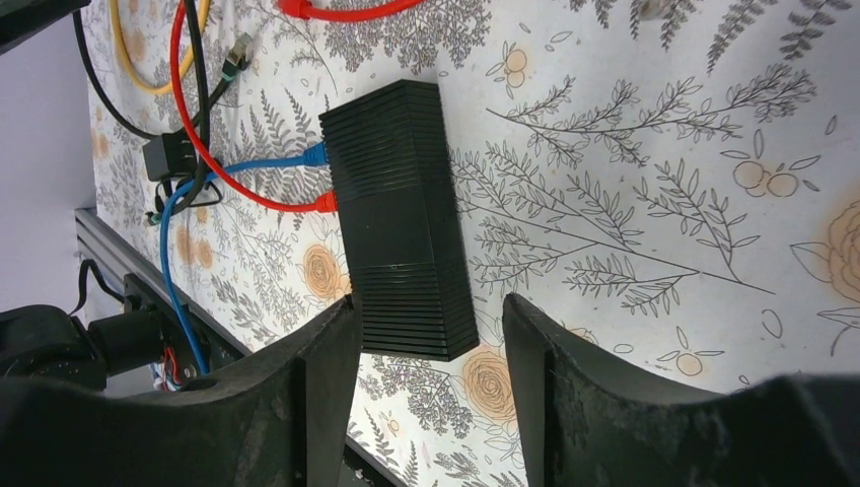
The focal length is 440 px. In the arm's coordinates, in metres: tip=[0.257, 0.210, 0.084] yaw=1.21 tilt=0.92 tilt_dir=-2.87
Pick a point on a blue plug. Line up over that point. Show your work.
Blue plug: at (316, 154)
Spot straight below the gripper: (534, 262)
Offset right in the image ~ -0.136 m
Offset up in the image ~ 0.054 m
Image right, in the arm's axes = (cos(yaw), sin(yaw)) = (cos(1.21), sin(1.21)) = (0.353, 0.936)
Image up, in the arm's axes = (-sin(yaw), cos(yaw)) = (-0.936, 0.353)
Move = offset right * image right + offset up * image up = -0.136 * (0.353, 0.936) + 0.054 * (-0.936, 0.353) = (-0.099, -0.108) m
Target = tip + move = (0.257, 0.210) + (-0.099, -0.108) = (0.158, 0.102) m
Length of the move = sqrt((-0.099)**2 + (-0.108)**2) = 0.147 m
Lined up already (within 0.02 m)? 0.147 >= 0.02, so no
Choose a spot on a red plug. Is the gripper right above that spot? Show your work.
Red plug: at (327, 203)
Spot straight below the gripper: (534, 262)
Offset right in the image ~ -0.130 m
Offset up in the image ~ 0.025 m
Image right, in the arm's axes = (cos(yaw), sin(yaw)) = (cos(1.21), sin(1.21)) = (0.353, 0.936)
Image up, in the arm's axes = (-sin(yaw), cos(yaw)) = (-0.936, 0.353)
Move = offset right * image right + offset up * image up = -0.130 * (0.353, 0.936) + 0.025 * (-0.936, 0.353) = (-0.069, -0.113) m
Target = tip + move = (0.257, 0.210) + (-0.069, -0.113) = (0.188, 0.097) m
Length of the move = sqrt((-0.069)**2 + (-0.113)**2) = 0.132 m
Lined up (within 0.02 m)? 0.132 >= 0.02, so no
